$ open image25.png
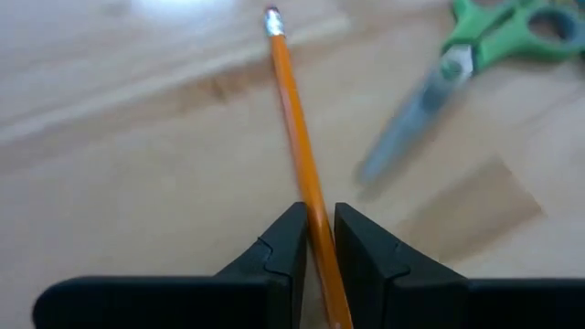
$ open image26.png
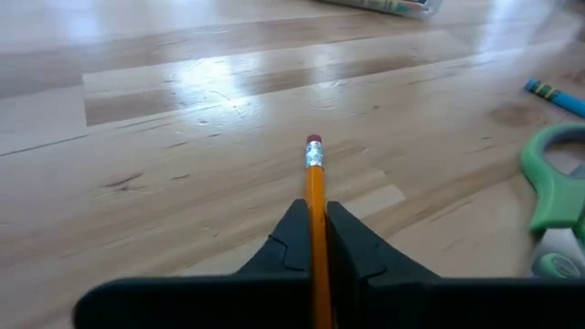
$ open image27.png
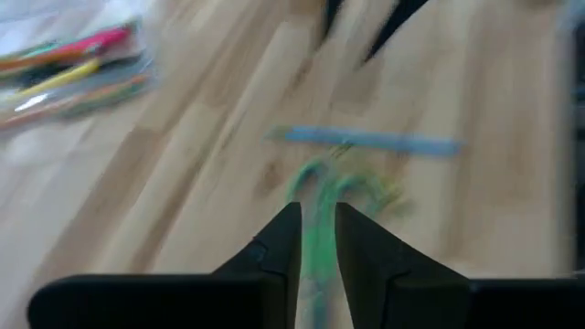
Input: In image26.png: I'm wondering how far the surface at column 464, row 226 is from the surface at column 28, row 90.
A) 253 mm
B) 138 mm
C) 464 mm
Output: B) 138 mm
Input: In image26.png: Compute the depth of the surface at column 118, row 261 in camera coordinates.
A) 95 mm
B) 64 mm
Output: B) 64 mm
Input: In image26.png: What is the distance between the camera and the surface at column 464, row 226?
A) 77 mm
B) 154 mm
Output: A) 77 mm
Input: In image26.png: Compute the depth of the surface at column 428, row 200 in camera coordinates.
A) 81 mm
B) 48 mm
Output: A) 81 mm
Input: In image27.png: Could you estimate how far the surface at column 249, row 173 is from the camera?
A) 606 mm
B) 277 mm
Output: B) 277 mm
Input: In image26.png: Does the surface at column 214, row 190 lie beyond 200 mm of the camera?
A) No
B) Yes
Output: A) No
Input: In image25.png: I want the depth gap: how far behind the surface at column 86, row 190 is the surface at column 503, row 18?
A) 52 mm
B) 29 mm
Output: A) 52 mm
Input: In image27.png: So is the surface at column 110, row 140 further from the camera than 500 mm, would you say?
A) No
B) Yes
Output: A) No
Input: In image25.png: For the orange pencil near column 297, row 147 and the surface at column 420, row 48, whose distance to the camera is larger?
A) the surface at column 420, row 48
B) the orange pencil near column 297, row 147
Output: A) the surface at column 420, row 48
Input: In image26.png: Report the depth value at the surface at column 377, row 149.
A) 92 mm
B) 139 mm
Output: A) 92 mm
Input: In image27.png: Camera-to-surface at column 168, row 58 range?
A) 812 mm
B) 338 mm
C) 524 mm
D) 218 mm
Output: B) 338 mm
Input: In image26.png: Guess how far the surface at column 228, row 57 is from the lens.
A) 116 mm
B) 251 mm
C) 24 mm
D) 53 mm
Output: A) 116 mm
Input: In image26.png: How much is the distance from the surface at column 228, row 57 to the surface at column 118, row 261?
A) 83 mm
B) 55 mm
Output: A) 83 mm
